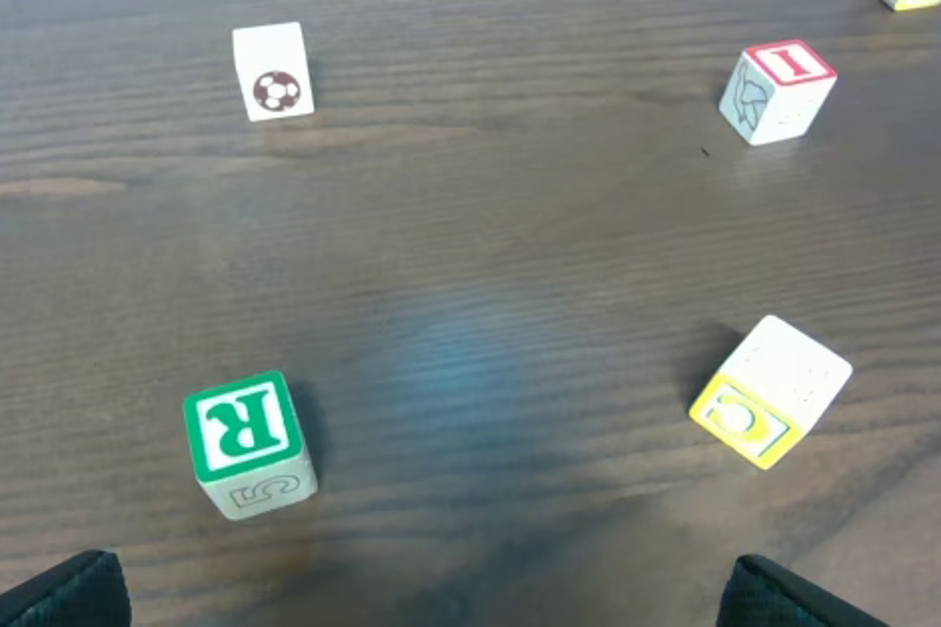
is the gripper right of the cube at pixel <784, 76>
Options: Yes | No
No
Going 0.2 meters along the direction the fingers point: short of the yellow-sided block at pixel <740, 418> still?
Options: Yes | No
No
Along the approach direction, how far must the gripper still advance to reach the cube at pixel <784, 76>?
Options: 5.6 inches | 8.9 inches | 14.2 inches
8.9 inches
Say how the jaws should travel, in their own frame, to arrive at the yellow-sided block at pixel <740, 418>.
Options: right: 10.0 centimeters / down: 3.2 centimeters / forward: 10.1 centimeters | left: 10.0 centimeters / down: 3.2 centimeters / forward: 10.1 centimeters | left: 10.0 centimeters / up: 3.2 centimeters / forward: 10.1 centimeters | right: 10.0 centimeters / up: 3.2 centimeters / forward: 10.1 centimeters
right: 10.0 centimeters / down: 3.2 centimeters / forward: 10.1 centimeters
